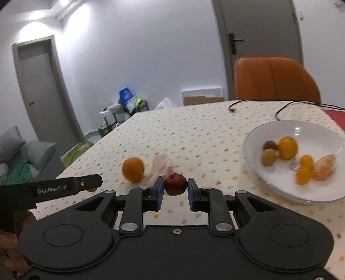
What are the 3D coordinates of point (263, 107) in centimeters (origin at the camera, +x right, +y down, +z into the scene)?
(27.5, -11.3, 45.2)

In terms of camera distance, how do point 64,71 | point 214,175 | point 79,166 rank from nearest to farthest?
point 214,175 < point 79,166 < point 64,71

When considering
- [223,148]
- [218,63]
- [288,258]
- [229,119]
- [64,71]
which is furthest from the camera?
[64,71]

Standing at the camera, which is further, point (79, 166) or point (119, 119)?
point (119, 119)

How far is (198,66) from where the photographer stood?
1.611 meters

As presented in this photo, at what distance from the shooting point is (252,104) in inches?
19.25

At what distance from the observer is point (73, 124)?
7.779 ft

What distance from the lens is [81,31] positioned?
170.8 cm

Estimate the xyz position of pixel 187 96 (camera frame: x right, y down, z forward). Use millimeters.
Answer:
(119, -519, 1778)

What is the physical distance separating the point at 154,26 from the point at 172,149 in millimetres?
1776

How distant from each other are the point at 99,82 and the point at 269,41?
2.278 metres

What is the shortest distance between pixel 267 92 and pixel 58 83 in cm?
287.6

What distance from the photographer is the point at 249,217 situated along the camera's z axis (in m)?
0.063

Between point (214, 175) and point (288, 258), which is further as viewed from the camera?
point (214, 175)

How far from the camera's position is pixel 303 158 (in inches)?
7.57

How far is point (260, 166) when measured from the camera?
0.224 metres

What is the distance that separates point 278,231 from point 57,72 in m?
2.978

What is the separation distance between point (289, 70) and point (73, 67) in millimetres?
2888

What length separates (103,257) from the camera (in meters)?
0.038

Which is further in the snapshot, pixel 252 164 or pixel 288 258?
pixel 252 164

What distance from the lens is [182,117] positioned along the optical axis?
0.500 m

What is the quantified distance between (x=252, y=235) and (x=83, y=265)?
0.193 feet

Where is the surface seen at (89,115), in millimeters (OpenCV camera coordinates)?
(-1515, -464, 2473)
